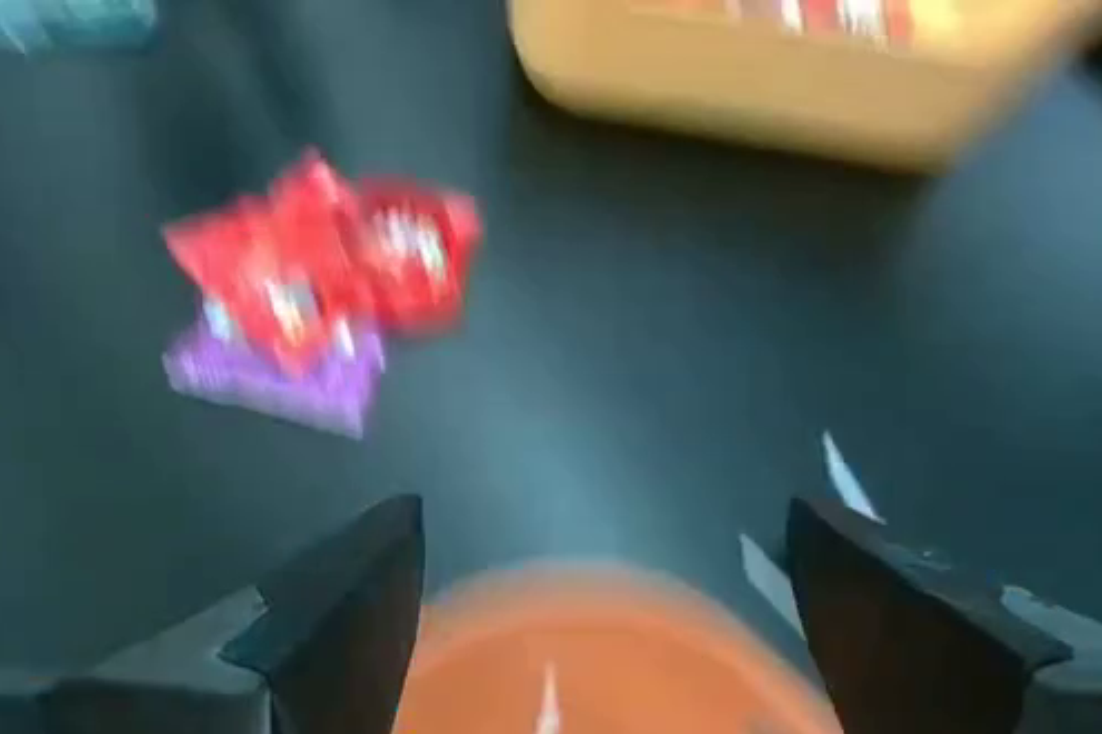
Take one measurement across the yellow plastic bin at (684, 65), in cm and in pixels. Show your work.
Real span ≈ 22.1 cm
Edges: (535, 85), (1027, 85)
Apparent span = 1027 − 535 = 492 px
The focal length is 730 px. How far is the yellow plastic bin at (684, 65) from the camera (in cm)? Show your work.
Depth = focal length × real span / apparent span = 730 × 22.1 / 492 = 32.8 cm
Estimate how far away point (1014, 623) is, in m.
0.067
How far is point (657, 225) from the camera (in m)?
0.339
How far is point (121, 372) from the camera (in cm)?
29.2
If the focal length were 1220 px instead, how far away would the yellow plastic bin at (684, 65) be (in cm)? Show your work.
Depth = focal length × real span / apparent span = 1220 × 22.1 / 492 = 54.8 cm
